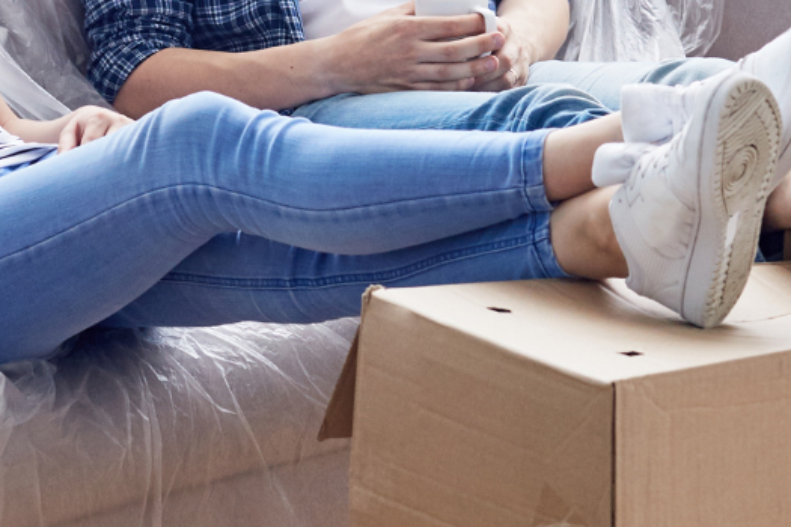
Prompt: What's the camera's distance to the white sneaker sole at (732, 194)?
Response: approximately 1.90 m

Prompt: Find the distance between the blue jeans at (205, 232) and the white sneaker at (701, 201).
Response: approximately 0.64 m

Prompt: depth of the white sneaker at (701, 201)
Response: approximately 1.89 m

Prompt: How far off is the blue jeans at (205, 232) from whoever took this picture?
Response: approximately 2.37 m

Prompt: The spot at (192, 407) from the white sneaker sole at (732, 194), distance?
Response: approximately 0.96 m

Prompt: What's the depth to the spot at (719, 210)?
Response: approximately 1.89 m

Prompt: The spot at (389, 411): less than 4 m from camera? Answer yes or no.
Response: yes

